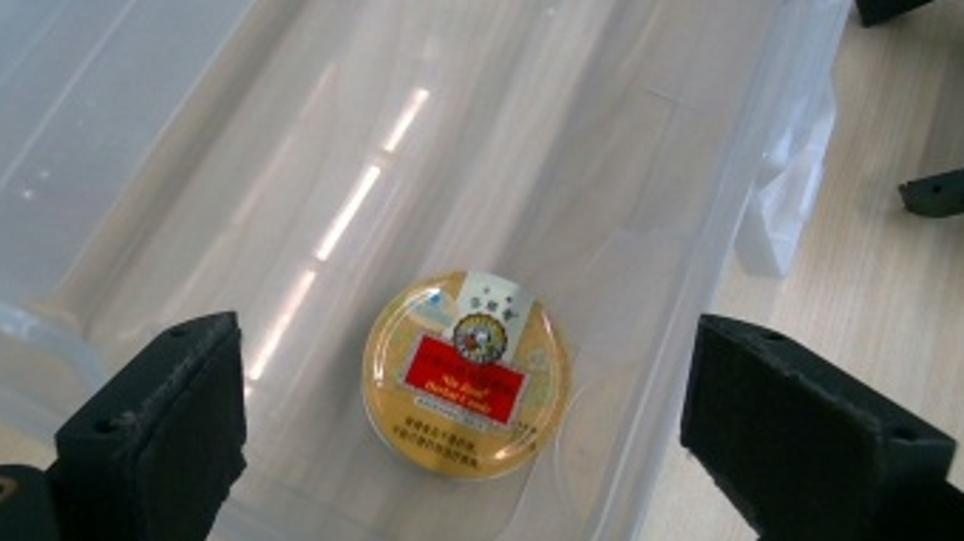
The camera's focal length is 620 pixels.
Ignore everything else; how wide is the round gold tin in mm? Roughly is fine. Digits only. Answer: 68
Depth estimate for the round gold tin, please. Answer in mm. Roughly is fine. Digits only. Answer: 205
